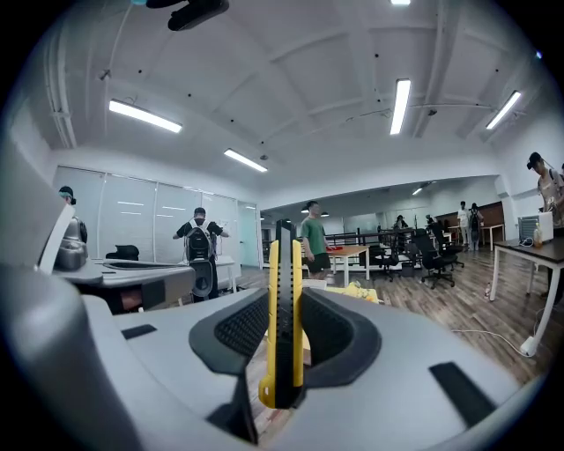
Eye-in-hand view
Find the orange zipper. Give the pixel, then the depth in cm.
This photo doesn't show any orange zipper.
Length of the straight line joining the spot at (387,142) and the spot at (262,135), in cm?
Around 357 centimeters.
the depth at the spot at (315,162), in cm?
I'd estimate 402 centimeters.
